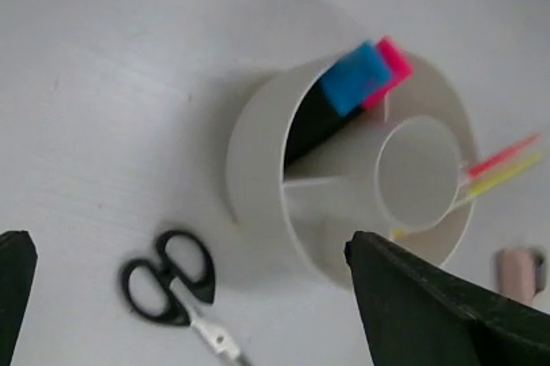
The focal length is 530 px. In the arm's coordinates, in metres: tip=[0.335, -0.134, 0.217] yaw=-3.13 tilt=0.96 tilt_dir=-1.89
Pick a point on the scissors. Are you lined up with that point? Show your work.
Scissors: at (183, 285)
Going straight down, the gripper lands at: (71, 209)
Error right in the image ≈ 0.073 m
Error up in the image ≈ -0.053 m
Image right, in the arm's axes = (cos(yaw), sin(yaw)) = (cos(-3.13), sin(-3.13)) = (-1.000, -0.012)
Image up, in the arm's axes = (-sin(yaw), cos(yaw)) = (0.012, -1.000)
Move = error right × image right + error up × image up = 0.073 × (-1.000, -0.012) + (-0.053) × (0.012, -1.000) = (-0.074, 0.052) m
New position = tip + move = (0.335, -0.134) + (-0.074, 0.052) = (0.261, -0.082) m
Length of the move = √((-0.074)² + 0.052²) = 0.090 m
Lined up (within 0.02 m)? 0.090 ≥ 0.02, so no
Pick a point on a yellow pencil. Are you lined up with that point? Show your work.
Yellow pencil: at (514, 169)
Going straight down, the gripper lands at: (71, 209)
Error right in the image ≈ 0.248 m
Error up in the image ≈ 0.023 m
Image right, in the arm's axes = (cos(yaw), sin(yaw)) = (cos(-3.13), sin(-3.13)) = (-1.000, -0.012)
Image up, in the arm's axes = (-sin(yaw), cos(yaw)) = (0.012, -1.000)
Move = error right × image right + error up × image up = 0.248 × (-1.000, -0.012) + 0.023 × (0.012, -1.000) = (-0.248, -0.026) m
New position = tip + move = (0.335, -0.134) + (-0.248, -0.026) = (0.087, -0.160) m
Length of the move = √((-0.248)² + (-0.026)²) = 0.249 m
Lined up (within 0.02 m)? 0.249 ≥ 0.02, so no
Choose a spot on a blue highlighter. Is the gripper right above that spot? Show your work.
Blue highlighter: at (357, 76)
Going straight down, the gripper lands at: (71, 209)
Error right in the image ≈ 0.130 m
Error up in the image ≈ 0.072 m
Image right, in the arm's axes = (cos(yaw), sin(yaw)) = (cos(-3.13), sin(-3.13)) = (-1.000, -0.012)
Image up, in the arm's axes = (-sin(yaw), cos(yaw)) = (0.012, -1.000)
Move = error right × image right + error up × image up = 0.130 × (-1.000, -0.012) + 0.072 × (0.012, -1.000) = (-0.129, -0.074) m
New position = tip + move = (0.335, -0.134) + (-0.129, -0.074) = (0.206, -0.208) m
Length of the move = √((-0.129)² + (-0.074)²) = 0.149 m
Lined up (within 0.02 m)? 0.149 ≥ 0.02, so no
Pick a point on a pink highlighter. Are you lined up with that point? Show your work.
Pink highlighter: at (396, 58)
Going straight down, the gripper lands at: (71, 209)
Error right in the image ≈ 0.155 m
Error up in the image ≈ 0.084 m
Image right, in the arm's axes = (cos(yaw), sin(yaw)) = (cos(-3.13), sin(-3.13)) = (-1.000, -0.012)
Image up, in the arm's axes = (-sin(yaw), cos(yaw)) = (0.012, -1.000)
Move = error right × image right + error up × image up = 0.155 × (-1.000, -0.012) + 0.084 × (0.012, -1.000) = (-0.154, -0.086) m
New position = tip + move = (0.335, -0.134) + (-0.154, -0.086) = (0.181, -0.220) m
Length of the move = √((-0.154)² + (-0.086)²) = 0.176 m
Lined up (within 0.02 m)? 0.176 ≥ 0.02, so no
